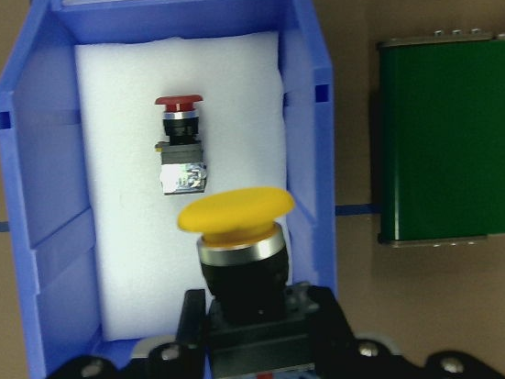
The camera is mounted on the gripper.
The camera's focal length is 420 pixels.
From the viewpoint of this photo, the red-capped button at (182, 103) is 12.8 inches away.
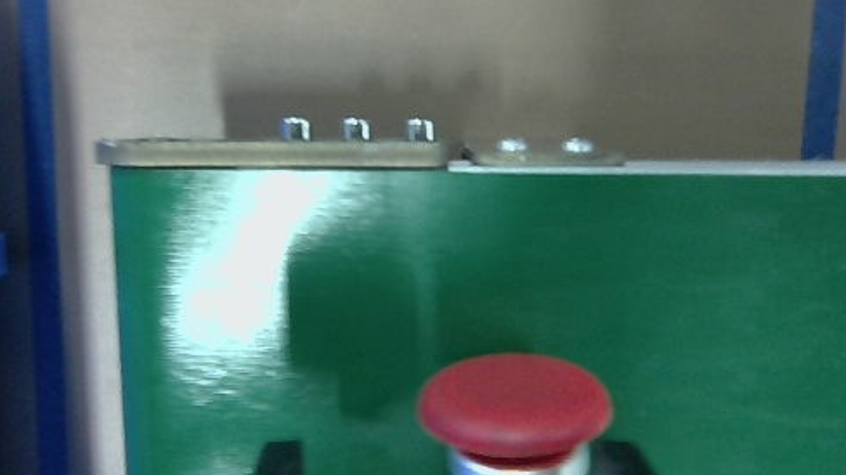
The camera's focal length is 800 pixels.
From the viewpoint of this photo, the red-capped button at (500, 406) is 6.6 inches away.
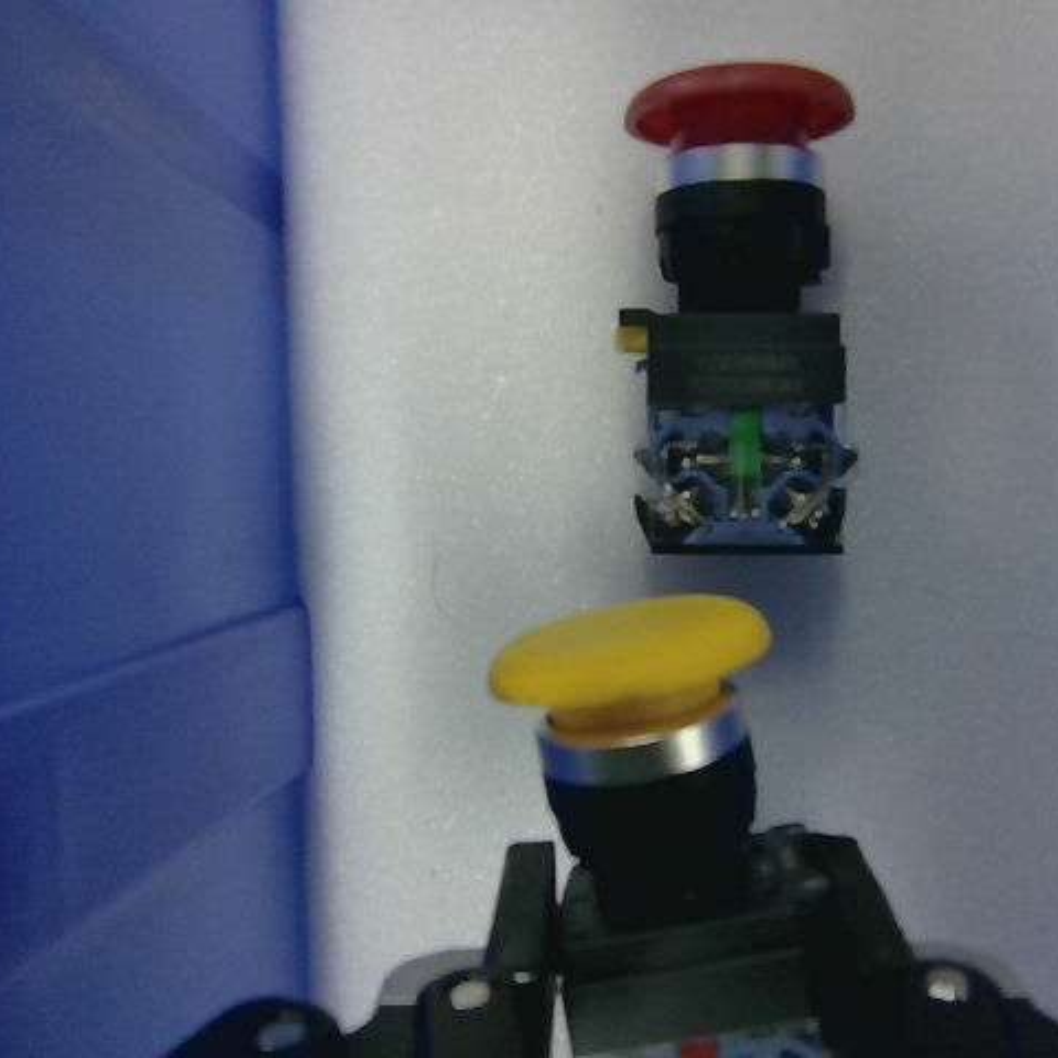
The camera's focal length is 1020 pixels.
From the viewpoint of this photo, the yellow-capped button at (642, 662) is 5.6 inches away.
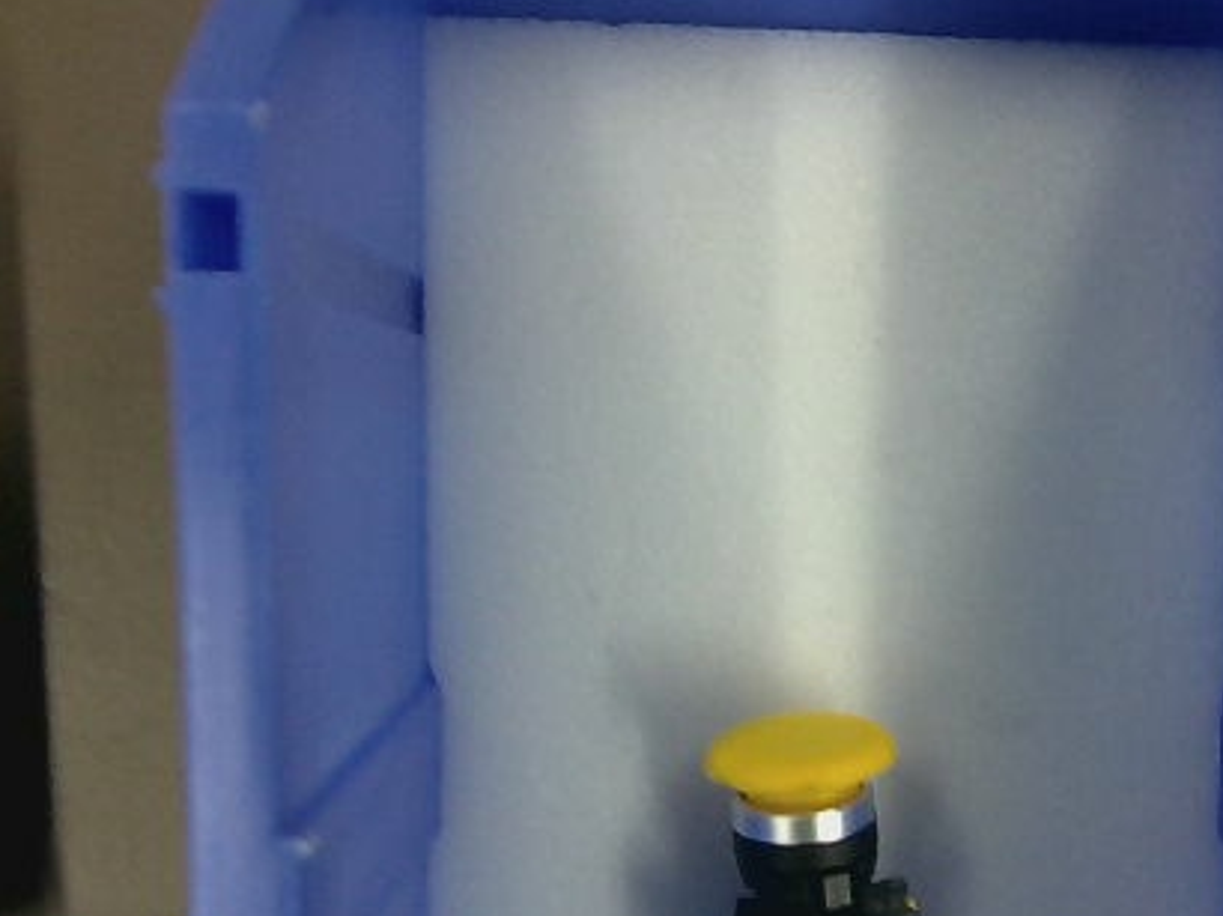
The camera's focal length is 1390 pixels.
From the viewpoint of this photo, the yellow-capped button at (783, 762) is 11.1 inches away.
